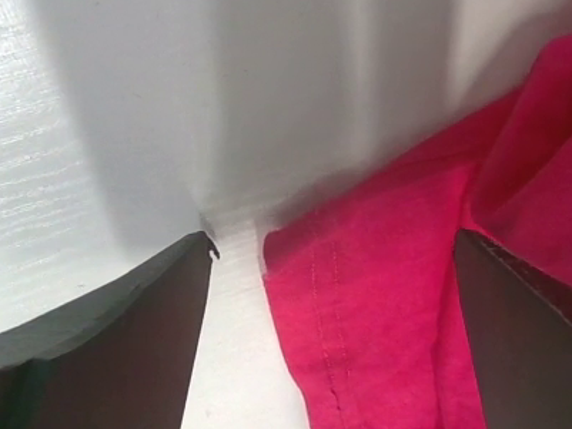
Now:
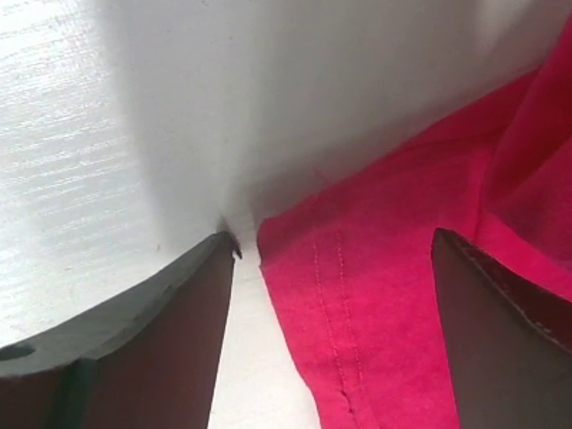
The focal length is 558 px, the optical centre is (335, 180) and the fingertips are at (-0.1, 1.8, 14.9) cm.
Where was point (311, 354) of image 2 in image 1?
[303, 356]
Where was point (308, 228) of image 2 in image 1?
[309, 240]
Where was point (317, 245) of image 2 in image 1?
[315, 255]
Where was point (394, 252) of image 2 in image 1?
[383, 259]
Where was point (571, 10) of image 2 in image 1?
[538, 44]
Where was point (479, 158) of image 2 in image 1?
[458, 178]
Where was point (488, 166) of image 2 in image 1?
[471, 183]
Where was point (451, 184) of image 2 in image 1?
[436, 199]
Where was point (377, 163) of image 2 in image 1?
[368, 179]
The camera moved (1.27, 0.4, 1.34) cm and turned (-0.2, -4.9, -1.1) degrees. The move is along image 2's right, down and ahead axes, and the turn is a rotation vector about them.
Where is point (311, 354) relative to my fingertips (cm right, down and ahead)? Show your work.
Same point in image 1: (303, 356)
Lens distortion: small
Without the rotation = (303, 356) rotated by (0.2, 4.9, 1.1) degrees = (347, 353)
Disparity in x = 347 - 311 = 36 px
Pixels from centre = 347 - 335 = 12 px
Depth = (focal length * move right - pixels from centre * move ahead) / disparity = (558 * 1.27 - 12 * 1.34) / 36 = (708.66 - 16.08) / 36 = 692.58 / 36 = 19.2 cm
Right of the camera = (x - centre x) * depth / focal length = (311 - 335) * 19.2 / 558 = -0.8 cm
Down from the camera = (y - centre y) * depth / focal length = (354 - 180) * 19.2 / 558 = 6.0 cm
From the fingertips = (right, down, depth) - fingertips = (-0.8, 6.0, 19.2) - (-0.1, 1.8, 14.9) = (-0.7, 4.2, 4.3) cm
Is that point where the fingertips would close? no
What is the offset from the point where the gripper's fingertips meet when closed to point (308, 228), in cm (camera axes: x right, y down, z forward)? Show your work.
Same point in image 1: (309, 240)
Lens distortion: small
Without the rotation = (309, 240) rotated by (0.2, 4.9, 1.1) degrees = (356, 238)
Disparity in x = 356 - 308 = 48 px
Pixels from centre = 356 - 335 = 21 px
Depth = (focal length * move right - pixels from centre * move ahead) / disparity = (558 * 1.27 - 21 * 1.34) / 48 = (708.66 - 28.14) / 48 = 680.52 / 48 = 14.2 cm
Right of the camera = (x - centre x) * depth / focal length = (308 - 335) * 14.2 / 558 = -0.7 cm
Down from the camera = (y - centre y) * depth / focal length = (228 - 180) * 14.2 / 558 = 1.2 cm
From the fingertips = (right, down, depth) - fingertips = (-0.7, 1.2, 14.2) - (-0.1, 1.8, 14.9) = (-0.6, -0.6, -0.7) cm
Is that point where the fingertips would close? yes
